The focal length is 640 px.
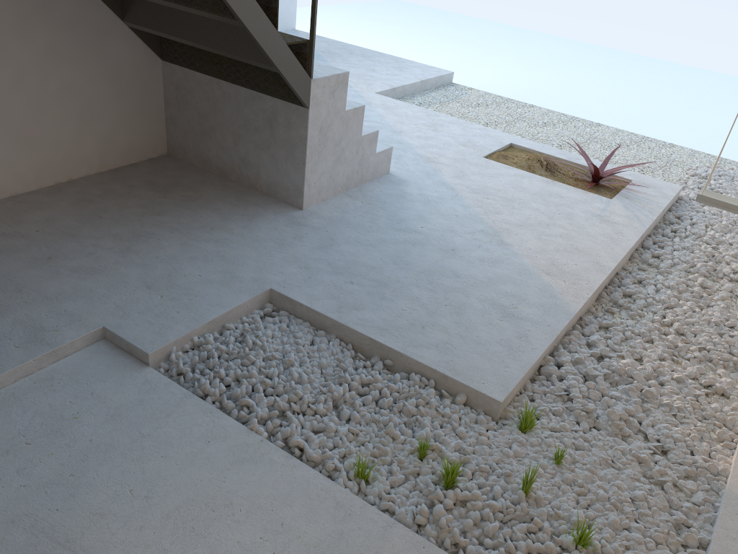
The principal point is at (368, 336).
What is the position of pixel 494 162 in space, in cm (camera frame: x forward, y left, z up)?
(481, -95, 132)

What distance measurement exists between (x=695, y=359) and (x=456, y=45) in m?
11.3

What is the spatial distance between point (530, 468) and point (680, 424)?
0.81 meters

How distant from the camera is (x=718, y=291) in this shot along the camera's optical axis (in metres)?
3.74

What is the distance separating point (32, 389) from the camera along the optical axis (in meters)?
2.32

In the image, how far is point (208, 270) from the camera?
3.03m

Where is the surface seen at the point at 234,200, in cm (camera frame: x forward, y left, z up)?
(371, 78, 80)

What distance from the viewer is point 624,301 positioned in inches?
135

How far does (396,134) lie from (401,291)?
95.9 inches

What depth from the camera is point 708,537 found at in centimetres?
216

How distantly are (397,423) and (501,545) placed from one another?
0.61 m

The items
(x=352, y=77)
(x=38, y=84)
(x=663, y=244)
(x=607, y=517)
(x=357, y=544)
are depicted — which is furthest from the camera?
(x=352, y=77)

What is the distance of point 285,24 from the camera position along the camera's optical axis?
26.2ft

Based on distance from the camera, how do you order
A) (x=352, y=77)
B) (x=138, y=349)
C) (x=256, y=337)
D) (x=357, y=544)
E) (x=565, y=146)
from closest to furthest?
(x=357, y=544) → (x=138, y=349) → (x=256, y=337) → (x=565, y=146) → (x=352, y=77)

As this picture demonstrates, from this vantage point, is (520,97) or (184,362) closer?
(184,362)

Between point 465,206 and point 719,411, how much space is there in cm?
195

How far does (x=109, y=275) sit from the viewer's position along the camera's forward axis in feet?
9.49

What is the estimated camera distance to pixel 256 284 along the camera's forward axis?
2.98 meters

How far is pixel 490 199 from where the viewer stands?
419 cm

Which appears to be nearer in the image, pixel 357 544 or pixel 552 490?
pixel 357 544

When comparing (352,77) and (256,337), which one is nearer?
(256,337)

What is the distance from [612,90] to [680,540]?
10.6 metres

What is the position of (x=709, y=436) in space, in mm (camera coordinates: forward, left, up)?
(2642, -1414, -410)
